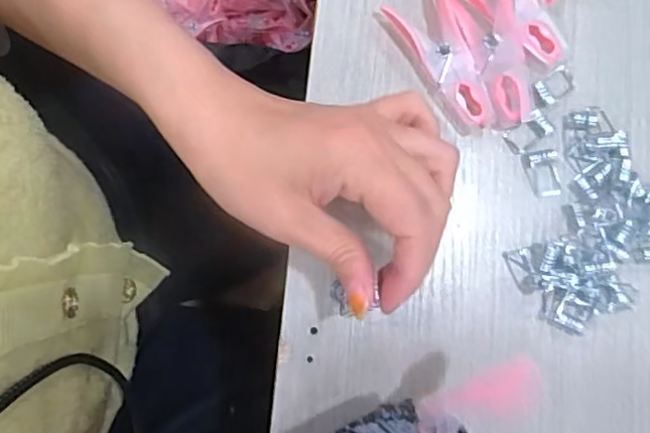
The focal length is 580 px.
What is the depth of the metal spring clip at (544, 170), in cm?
29.4
